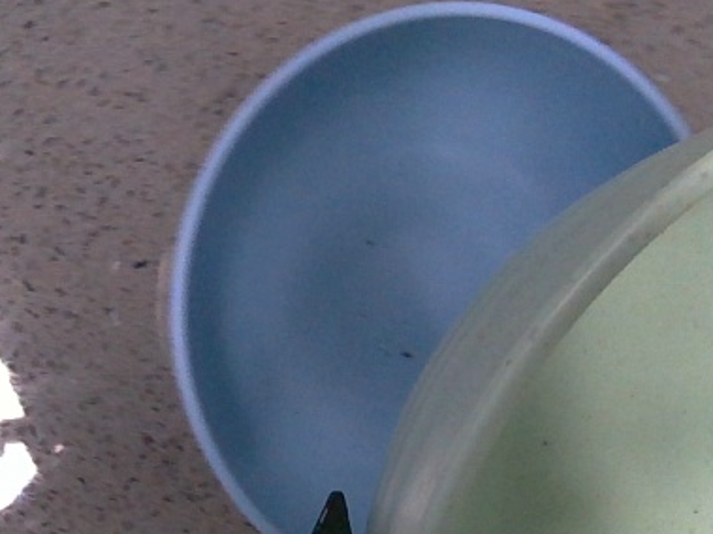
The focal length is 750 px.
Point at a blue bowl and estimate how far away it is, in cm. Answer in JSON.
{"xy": [396, 162], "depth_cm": 18.9}
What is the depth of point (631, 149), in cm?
17.2
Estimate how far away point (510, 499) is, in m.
0.125
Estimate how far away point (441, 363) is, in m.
0.097
